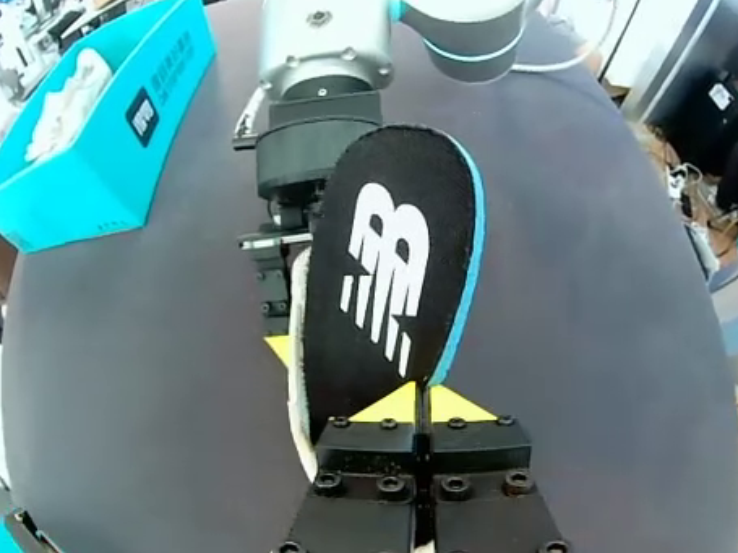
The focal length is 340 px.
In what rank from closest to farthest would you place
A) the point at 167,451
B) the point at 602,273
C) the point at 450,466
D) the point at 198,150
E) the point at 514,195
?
1. the point at 450,466
2. the point at 167,451
3. the point at 602,273
4. the point at 514,195
5. the point at 198,150

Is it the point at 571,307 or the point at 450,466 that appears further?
the point at 571,307

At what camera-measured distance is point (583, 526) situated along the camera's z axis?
0.624 feet

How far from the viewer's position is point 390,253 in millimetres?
131

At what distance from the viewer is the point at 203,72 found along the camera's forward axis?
432 millimetres

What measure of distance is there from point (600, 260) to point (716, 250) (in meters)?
1.67

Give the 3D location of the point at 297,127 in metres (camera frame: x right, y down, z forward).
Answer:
(-0.039, -0.076, 0.165)

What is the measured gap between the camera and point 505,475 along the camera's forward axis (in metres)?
0.07

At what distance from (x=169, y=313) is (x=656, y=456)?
476mm

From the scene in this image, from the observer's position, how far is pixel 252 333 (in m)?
0.28

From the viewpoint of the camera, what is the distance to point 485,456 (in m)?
0.07

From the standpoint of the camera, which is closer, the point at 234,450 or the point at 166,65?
the point at 234,450

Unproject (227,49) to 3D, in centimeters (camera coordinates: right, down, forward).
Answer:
(-26.4, -37.9, 46.4)

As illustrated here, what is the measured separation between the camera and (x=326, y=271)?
151 mm

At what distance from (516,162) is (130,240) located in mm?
444

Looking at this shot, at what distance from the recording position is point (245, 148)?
216 millimetres

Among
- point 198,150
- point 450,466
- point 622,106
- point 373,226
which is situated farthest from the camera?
point 622,106

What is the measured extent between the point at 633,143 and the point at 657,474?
1.396 ft

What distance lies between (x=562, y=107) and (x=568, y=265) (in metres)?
0.25

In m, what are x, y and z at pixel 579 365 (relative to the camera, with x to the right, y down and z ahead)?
(0.177, 0.081, 0.248)

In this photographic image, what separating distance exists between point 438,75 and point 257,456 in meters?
0.48

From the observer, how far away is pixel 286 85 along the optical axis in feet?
0.62

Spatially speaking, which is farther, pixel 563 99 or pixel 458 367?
pixel 563 99
